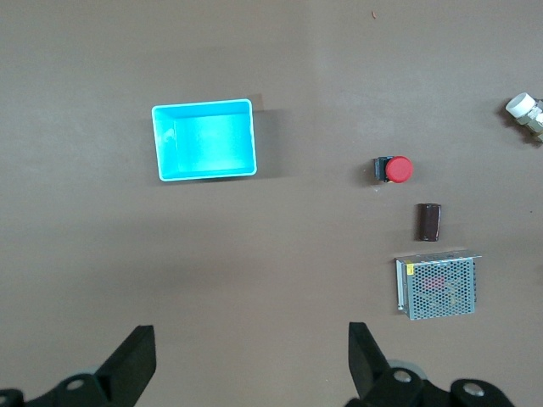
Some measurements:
> To set a sponge in the same half of the image as the red button at <395, 170>, should the robot put it in the left or right half?
Right.
> To slide the red button at <395, 170> to the nearest side edge of the photo, which way should it move, left or right?
Right.
